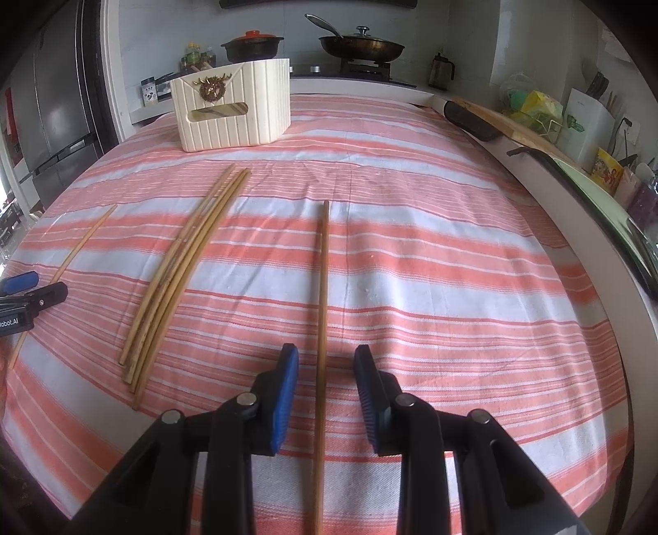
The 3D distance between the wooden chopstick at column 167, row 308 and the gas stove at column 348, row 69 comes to 38.4 inches.
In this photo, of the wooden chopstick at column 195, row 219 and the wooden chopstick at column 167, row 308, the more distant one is the wooden chopstick at column 195, row 219.
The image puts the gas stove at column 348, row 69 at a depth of 26.3 inches.
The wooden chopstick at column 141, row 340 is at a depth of 4.7 inches.
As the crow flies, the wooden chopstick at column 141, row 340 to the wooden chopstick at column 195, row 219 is 4.6 inches.
